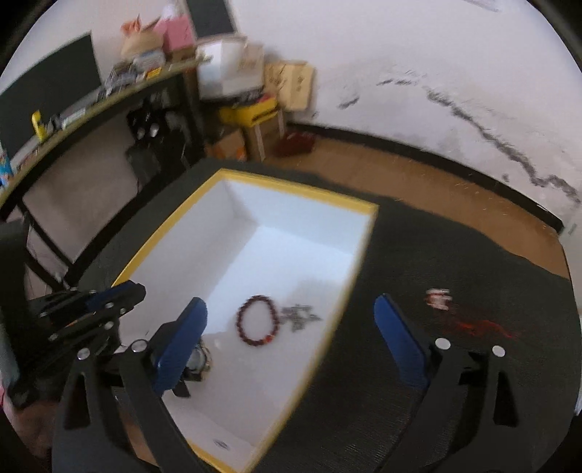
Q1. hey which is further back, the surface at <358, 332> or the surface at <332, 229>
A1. surface at <332, 229>

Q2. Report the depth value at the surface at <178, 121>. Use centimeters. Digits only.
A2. 91.1

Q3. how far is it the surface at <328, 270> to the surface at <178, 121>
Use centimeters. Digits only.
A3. 107.9

